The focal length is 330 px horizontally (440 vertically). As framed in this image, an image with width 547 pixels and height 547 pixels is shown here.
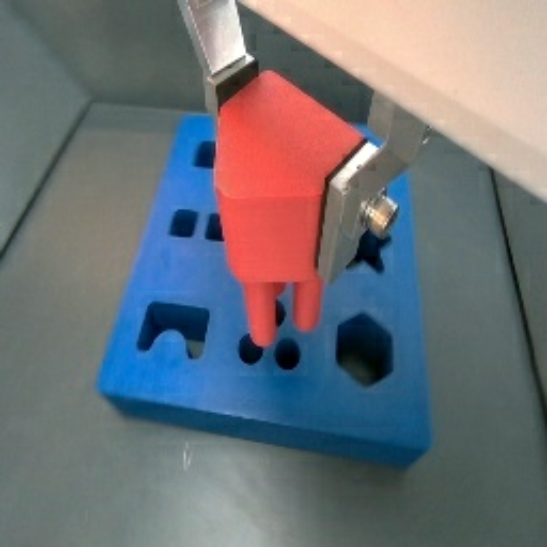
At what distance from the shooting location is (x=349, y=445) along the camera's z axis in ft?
0.750

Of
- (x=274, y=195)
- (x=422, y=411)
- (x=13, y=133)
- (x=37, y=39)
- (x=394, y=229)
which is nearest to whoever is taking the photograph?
(x=274, y=195)

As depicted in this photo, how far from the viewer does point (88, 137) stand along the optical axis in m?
0.428

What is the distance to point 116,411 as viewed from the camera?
0.910 ft

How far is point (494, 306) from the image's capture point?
29.9cm

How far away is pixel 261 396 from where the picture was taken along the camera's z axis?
0.226 meters

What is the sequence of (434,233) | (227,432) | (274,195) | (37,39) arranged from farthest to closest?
1. (37,39)
2. (434,233)
3. (227,432)
4. (274,195)

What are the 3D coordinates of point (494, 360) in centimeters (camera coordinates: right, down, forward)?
(19.2, 5.5, 27.9)

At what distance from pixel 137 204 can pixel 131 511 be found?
23.6 centimetres

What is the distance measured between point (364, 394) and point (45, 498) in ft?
0.804

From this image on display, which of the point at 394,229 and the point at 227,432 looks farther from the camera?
the point at 394,229

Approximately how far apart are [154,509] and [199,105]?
0.353 metres

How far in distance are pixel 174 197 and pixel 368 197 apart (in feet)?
0.768

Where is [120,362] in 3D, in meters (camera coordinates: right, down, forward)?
(-0.107, 0.049, 0.242)

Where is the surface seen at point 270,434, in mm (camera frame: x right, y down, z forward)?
(2, 87, 239)

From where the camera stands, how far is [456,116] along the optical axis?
6.5cm

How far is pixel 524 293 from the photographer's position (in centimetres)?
29.4

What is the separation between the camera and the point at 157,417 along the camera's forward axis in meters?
0.259

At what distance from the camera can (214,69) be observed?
0.431 feet

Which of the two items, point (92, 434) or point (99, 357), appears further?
point (99, 357)

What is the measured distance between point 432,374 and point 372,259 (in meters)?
0.088

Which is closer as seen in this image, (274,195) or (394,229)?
(274,195)
